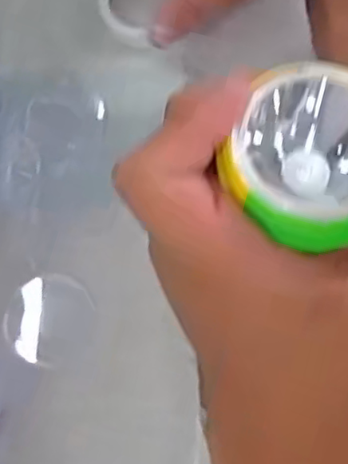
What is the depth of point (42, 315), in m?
0.306
